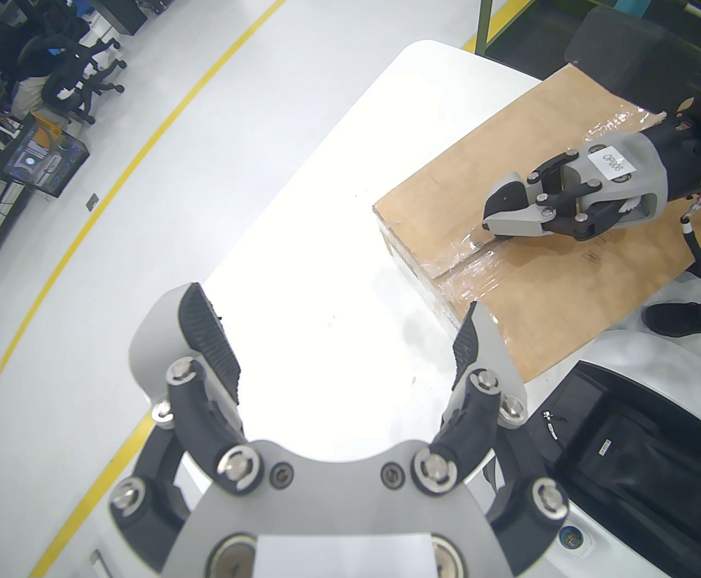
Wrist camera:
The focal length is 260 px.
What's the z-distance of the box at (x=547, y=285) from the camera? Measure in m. 0.24
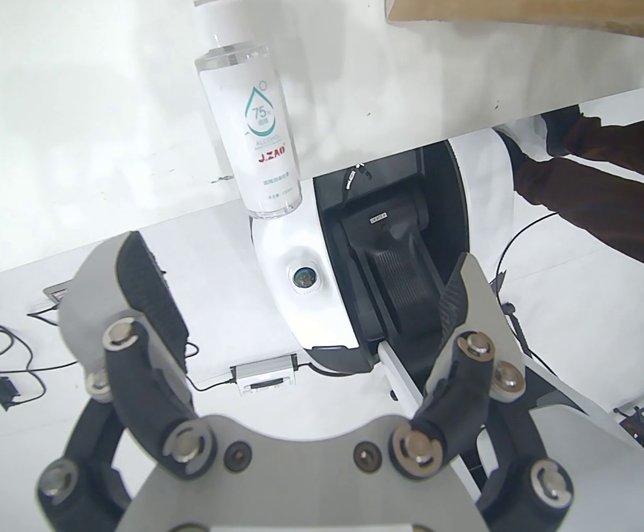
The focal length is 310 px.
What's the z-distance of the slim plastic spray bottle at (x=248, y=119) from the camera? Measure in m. 0.15
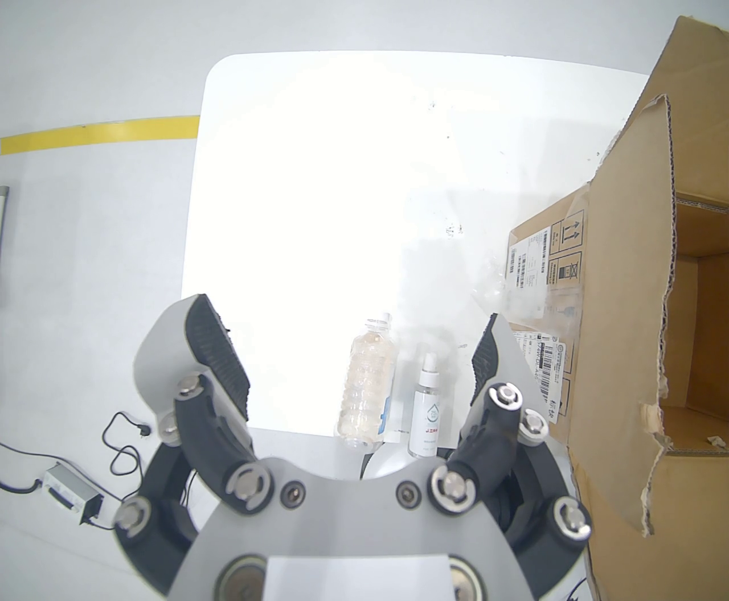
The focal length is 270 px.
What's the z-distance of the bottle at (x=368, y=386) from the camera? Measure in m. 0.35
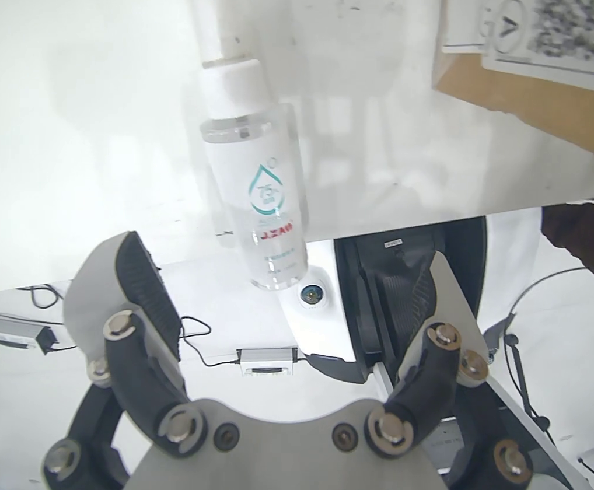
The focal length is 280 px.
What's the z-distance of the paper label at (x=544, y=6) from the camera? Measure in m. 0.07
